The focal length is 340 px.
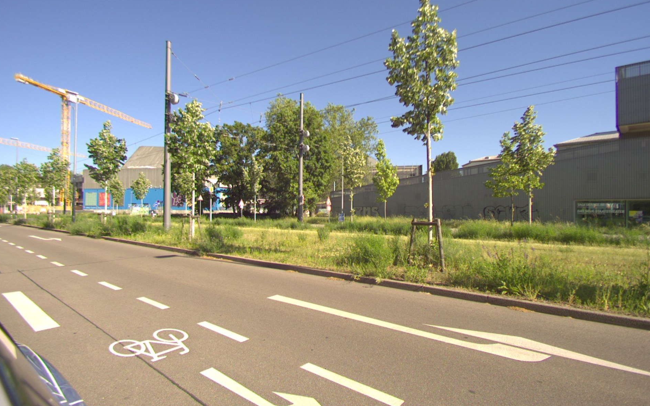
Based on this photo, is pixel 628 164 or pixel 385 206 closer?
pixel 628 164

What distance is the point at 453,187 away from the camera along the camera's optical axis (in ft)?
125

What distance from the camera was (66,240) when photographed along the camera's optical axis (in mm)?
16465

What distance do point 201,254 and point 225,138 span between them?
152ft

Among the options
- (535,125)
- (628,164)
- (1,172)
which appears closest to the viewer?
(535,125)

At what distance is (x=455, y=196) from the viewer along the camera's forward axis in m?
37.9

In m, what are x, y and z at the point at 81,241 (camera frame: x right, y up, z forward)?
(-11.21, -1.72, 15.55)

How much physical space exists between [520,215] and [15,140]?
52.3 metres

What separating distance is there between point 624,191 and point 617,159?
2687mm

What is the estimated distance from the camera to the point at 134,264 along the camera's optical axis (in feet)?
29.8

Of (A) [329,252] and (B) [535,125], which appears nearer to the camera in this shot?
(A) [329,252]

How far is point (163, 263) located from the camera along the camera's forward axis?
362 inches

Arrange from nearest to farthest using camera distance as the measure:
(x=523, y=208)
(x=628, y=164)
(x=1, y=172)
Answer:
(x=628, y=164) < (x=523, y=208) < (x=1, y=172)

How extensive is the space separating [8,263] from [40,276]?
3092 millimetres

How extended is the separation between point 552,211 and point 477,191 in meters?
6.89

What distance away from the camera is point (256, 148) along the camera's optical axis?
59573mm

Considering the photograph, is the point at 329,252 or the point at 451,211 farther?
the point at 451,211

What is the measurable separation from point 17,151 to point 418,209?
146ft

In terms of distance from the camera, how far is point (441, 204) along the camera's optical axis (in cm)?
3893

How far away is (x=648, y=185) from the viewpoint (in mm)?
27335

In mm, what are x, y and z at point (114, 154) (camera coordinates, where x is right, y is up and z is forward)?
(-12463, 2821, 20054)

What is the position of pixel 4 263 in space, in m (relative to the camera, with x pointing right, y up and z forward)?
(-9.05, -1.66, 9.50)

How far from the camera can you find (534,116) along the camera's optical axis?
15843mm
